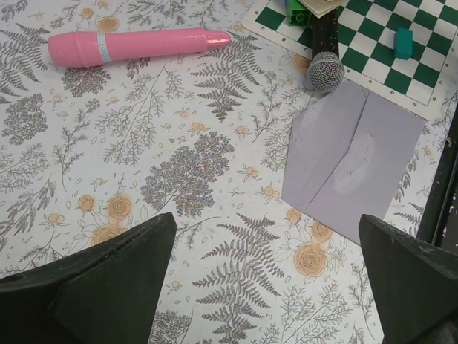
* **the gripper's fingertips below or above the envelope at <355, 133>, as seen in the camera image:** Below.
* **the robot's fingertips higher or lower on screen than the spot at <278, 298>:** Higher.
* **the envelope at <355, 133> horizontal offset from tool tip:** Right by 125 mm.
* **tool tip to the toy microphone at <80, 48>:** 400 mm.
